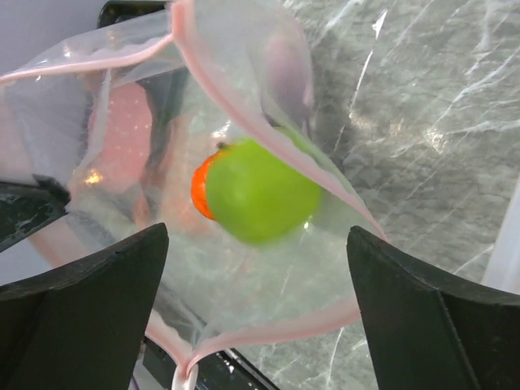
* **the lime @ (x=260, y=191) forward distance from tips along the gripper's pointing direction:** 6.5 centimetres
